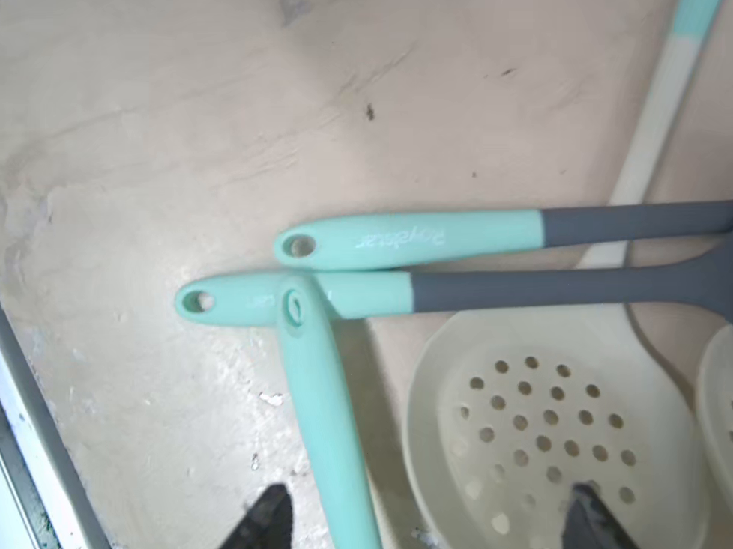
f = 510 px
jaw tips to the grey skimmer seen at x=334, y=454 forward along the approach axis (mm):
67
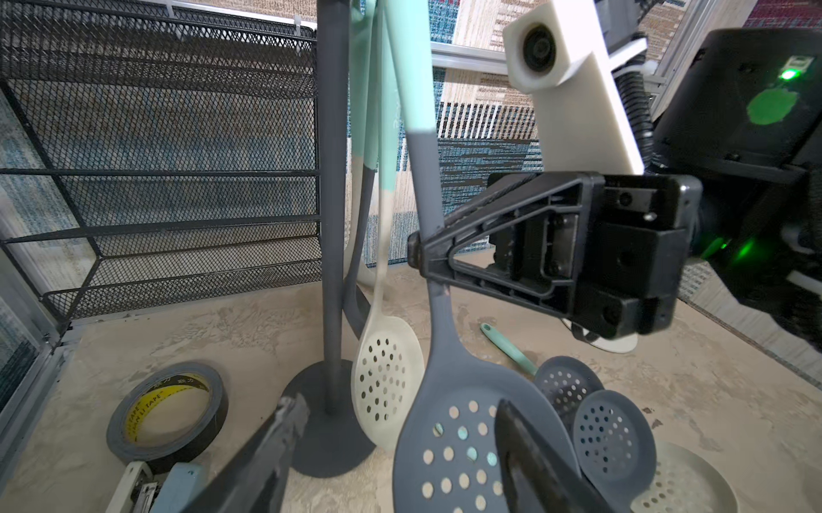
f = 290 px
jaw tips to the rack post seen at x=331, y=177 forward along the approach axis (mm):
142
